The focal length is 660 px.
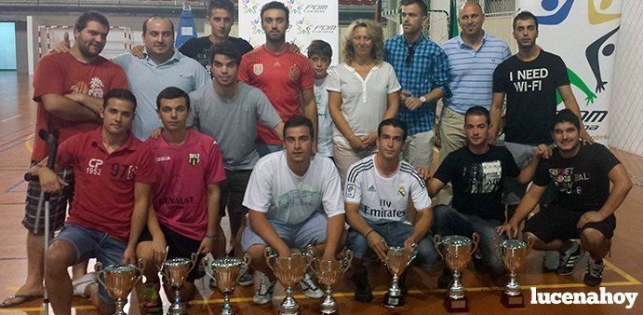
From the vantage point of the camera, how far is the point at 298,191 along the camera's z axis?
4.47 metres

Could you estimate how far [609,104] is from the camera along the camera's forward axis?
9.63 metres

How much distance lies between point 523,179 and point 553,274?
78 centimetres

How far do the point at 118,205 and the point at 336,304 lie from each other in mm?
1511

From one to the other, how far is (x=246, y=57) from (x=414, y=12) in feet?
4.69

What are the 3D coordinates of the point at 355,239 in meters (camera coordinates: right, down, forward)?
(0.24, 0.57, 4.55)

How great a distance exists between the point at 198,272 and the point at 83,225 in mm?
844

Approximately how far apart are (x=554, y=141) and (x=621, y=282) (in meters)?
1.18

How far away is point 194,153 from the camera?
4364mm

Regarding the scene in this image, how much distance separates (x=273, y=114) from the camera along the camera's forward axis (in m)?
4.81

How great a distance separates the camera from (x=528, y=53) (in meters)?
5.31

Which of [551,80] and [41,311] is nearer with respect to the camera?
[41,311]

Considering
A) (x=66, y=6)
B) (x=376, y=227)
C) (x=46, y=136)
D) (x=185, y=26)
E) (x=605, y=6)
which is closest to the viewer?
(x=46, y=136)

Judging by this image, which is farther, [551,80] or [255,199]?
[551,80]

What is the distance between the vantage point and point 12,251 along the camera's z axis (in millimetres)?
5582

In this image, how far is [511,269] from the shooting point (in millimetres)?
4448

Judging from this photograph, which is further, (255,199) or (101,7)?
(101,7)

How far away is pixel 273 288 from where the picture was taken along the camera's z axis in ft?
15.0

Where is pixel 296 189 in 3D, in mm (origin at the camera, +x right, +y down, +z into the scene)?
(-171, 218, 4457)

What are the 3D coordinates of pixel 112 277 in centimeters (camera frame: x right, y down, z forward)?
(-122, 70, 381)

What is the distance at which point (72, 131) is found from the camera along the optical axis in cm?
439

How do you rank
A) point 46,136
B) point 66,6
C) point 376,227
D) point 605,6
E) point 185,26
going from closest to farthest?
point 46,136 < point 376,227 < point 605,6 < point 185,26 < point 66,6

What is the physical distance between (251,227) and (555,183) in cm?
233
